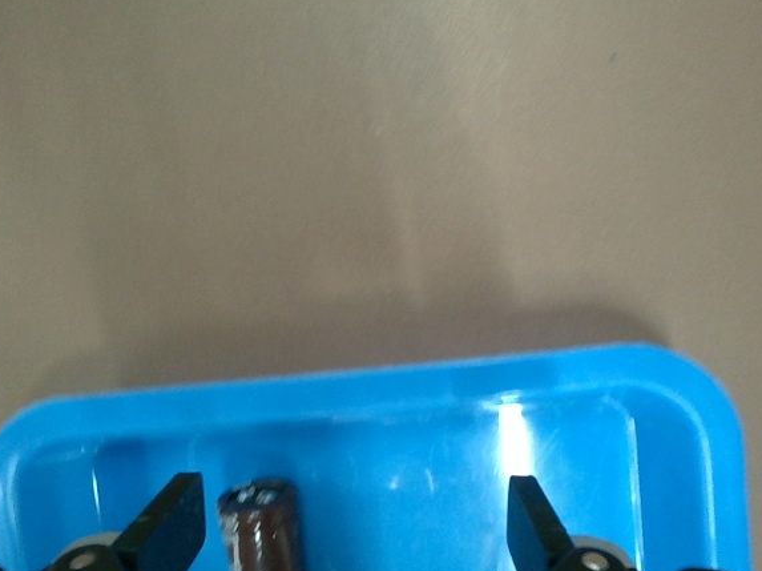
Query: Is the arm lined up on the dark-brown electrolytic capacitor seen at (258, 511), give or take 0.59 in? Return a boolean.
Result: false
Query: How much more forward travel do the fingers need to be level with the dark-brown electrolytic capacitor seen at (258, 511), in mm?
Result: 15
